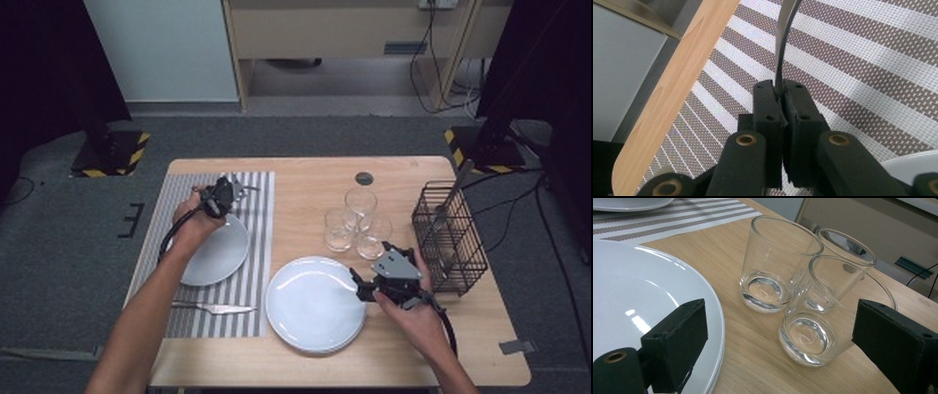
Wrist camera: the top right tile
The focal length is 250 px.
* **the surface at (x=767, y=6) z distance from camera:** 19.3 centimeters.
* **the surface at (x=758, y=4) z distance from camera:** 19.9 centimeters.
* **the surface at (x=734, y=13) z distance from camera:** 21.5 centimeters.
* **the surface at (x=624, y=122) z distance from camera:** 136.8 centimeters.
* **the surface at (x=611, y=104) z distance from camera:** 127.4 centimeters.
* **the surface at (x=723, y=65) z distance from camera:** 20.9 centimeters.
